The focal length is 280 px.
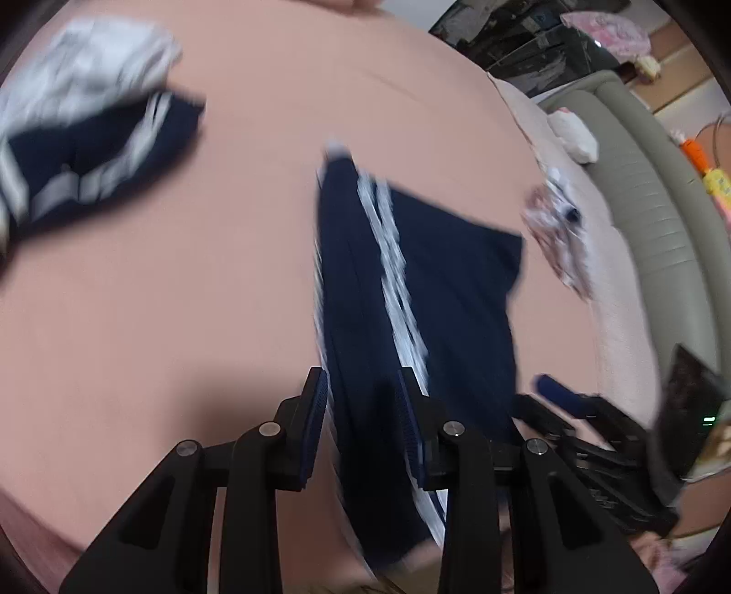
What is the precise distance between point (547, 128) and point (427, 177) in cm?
89.2

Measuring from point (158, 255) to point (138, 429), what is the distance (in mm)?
88

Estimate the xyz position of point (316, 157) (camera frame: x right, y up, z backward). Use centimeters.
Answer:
(-3.2, 11.0, -18.8)

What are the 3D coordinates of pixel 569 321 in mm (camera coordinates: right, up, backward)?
(317, -26, -338)

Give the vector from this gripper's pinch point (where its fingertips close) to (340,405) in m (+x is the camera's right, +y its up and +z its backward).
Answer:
(-0.009, -0.016, -0.005)

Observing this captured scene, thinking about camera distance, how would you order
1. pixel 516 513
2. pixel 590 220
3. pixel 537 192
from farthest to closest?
pixel 590 220
pixel 537 192
pixel 516 513

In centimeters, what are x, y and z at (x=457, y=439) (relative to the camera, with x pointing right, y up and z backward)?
(2.8, -3.9, -7.1)

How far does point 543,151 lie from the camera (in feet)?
1.87

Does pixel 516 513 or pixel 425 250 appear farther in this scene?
pixel 425 250

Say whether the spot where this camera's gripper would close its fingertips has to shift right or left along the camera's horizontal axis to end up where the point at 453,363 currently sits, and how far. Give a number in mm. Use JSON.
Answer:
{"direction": "right", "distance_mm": 62}

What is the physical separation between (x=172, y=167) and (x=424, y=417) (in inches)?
7.47

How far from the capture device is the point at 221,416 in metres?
0.11

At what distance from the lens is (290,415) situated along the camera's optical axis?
0.09 meters

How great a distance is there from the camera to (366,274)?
0.532ft

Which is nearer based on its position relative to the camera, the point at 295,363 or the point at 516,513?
the point at 516,513

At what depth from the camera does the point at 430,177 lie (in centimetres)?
25.2

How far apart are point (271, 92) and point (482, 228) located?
23.0 cm

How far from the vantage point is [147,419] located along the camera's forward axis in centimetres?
9.3

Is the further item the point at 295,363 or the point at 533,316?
the point at 533,316

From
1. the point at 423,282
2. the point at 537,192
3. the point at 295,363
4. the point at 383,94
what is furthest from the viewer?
the point at 537,192

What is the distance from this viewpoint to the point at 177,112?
119 millimetres

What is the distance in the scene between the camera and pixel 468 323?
19.2 centimetres

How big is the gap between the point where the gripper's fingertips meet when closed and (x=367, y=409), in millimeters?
20

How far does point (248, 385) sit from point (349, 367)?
0.05 metres

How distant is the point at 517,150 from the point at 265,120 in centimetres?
54.7

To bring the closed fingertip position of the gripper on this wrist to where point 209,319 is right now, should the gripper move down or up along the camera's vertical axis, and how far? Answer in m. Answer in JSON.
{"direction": "up", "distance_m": 0.028}

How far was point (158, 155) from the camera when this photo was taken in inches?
4.66
